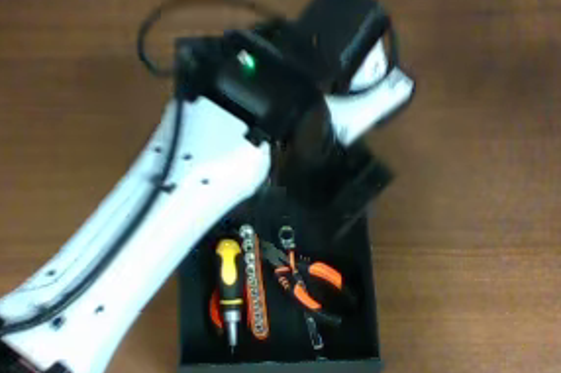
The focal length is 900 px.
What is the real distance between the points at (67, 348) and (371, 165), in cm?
31.4
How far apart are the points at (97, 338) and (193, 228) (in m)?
0.086
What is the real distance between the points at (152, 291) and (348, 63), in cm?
21.3
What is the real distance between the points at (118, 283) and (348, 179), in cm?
26.7
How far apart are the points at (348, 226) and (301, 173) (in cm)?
6.6
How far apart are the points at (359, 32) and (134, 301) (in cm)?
24.5
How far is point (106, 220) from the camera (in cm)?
49.0
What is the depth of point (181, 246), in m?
0.506
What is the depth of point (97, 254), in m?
0.481
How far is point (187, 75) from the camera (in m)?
0.524
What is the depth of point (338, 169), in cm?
69.0
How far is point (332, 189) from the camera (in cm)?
68.9
